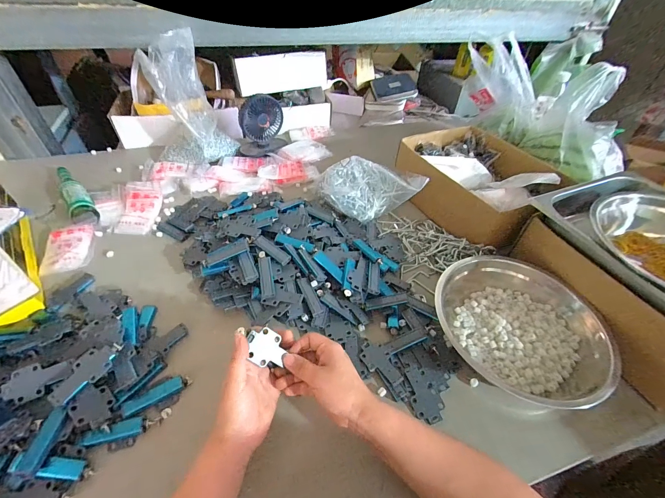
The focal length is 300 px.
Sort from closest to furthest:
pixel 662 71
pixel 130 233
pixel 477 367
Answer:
pixel 477 367 → pixel 130 233 → pixel 662 71

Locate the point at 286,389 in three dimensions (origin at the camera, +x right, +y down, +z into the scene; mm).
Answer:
(-58, 178, 384)

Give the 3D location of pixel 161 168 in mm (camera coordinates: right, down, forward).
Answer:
(-443, -210, 788)

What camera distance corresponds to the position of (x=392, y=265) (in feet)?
1.959

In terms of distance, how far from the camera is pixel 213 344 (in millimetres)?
473

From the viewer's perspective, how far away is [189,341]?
479 mm

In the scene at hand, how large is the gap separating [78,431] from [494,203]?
2.464ft

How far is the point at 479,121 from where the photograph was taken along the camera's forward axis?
84.8cm

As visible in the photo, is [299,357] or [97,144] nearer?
[299,357]

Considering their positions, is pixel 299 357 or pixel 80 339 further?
pixel 80 339

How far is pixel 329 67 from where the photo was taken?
1244 millimetres

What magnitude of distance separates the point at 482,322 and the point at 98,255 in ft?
2.396

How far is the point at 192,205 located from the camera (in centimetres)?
71.7

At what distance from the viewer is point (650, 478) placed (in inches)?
18.33

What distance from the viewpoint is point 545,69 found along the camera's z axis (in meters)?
1.155

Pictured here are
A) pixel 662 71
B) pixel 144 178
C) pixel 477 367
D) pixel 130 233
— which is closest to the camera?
pixel 477 367

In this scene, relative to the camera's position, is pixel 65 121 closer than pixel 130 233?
No

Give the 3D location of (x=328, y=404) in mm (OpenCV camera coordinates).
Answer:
(-5, 180, 351)

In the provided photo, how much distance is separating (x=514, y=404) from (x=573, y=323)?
170 millimetres

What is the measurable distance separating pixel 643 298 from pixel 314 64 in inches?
39.71

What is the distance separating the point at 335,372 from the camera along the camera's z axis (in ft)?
1.186

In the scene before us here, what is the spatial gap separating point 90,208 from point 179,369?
441mm

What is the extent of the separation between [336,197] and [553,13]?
1.032m
